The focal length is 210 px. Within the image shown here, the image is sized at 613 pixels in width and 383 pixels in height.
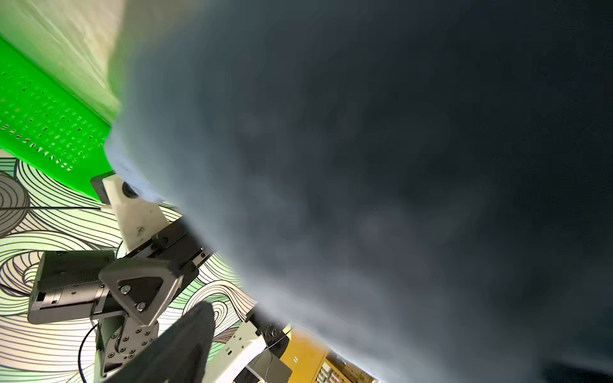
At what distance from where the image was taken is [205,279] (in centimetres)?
72.2

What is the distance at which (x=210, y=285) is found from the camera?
0.736 m

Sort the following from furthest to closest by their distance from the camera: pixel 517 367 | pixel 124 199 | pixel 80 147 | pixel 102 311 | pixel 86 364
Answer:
pixel 86 364 → pixel 80 147 → pixel 102 311 → pixel 124 199 → pixel 517 367

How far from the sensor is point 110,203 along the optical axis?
0.794ft

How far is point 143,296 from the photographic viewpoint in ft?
0.728

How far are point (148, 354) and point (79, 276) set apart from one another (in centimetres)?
30.4

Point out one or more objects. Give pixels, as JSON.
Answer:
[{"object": "green basket", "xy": [43, 125]}]

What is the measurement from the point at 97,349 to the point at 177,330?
1.184 feet

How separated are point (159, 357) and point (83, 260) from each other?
0.316 meters

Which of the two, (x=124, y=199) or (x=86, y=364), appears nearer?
(x=124, y=199)

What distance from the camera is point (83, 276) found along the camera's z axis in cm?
26.1

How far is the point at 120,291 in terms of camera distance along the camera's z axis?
220mm

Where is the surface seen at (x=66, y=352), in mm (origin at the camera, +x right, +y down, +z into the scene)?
(-626, 386, 548)

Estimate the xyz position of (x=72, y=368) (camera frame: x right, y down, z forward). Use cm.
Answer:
(-62.6, 43.6, 56.1)

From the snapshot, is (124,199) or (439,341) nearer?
(439,341)

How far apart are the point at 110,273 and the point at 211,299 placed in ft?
2.031

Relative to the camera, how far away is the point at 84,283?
0.853ft

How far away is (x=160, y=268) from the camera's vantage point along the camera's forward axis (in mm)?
213
